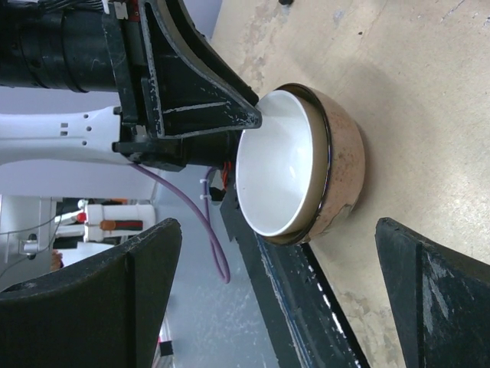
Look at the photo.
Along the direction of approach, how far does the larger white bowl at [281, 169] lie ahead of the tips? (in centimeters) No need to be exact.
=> approximately 12 centimeters
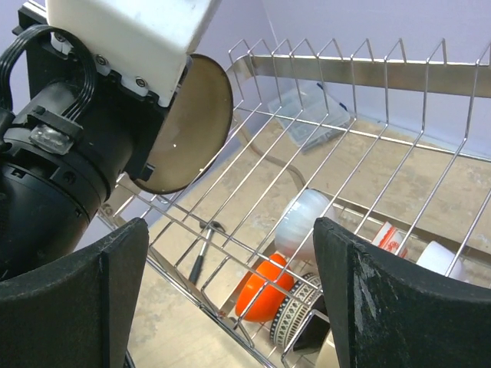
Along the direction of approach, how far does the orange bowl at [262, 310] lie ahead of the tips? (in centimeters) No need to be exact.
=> approximately 8 centimeters
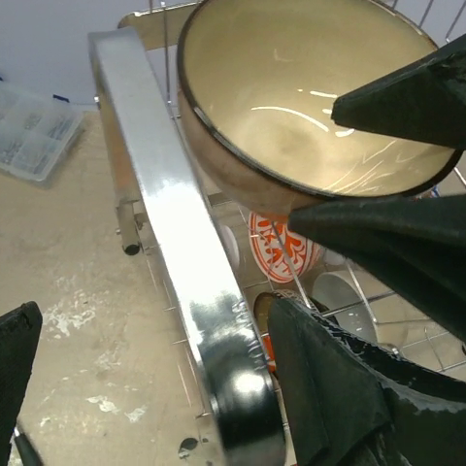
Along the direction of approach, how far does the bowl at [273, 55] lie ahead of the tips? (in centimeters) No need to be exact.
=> approximately 14 centimeters
